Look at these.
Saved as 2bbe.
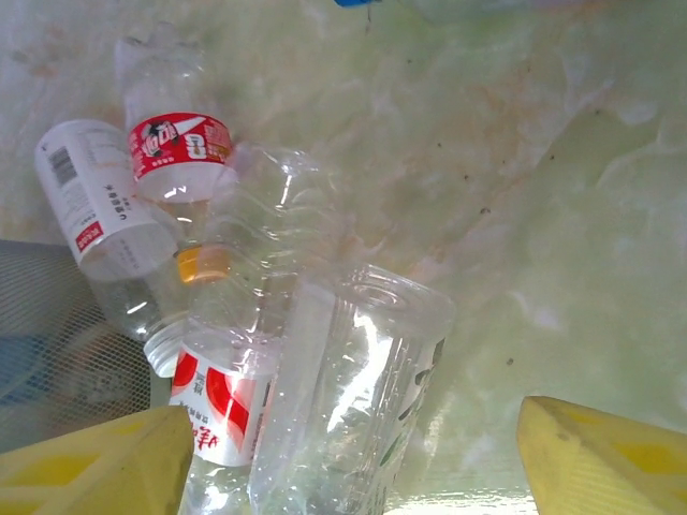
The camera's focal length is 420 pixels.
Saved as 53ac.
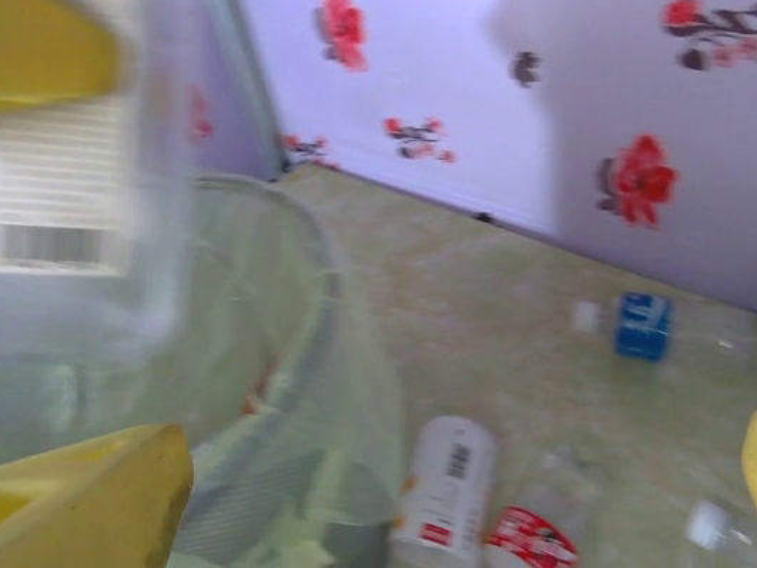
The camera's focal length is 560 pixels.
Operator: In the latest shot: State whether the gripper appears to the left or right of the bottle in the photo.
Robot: Left.
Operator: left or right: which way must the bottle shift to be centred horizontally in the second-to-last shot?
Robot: Right.
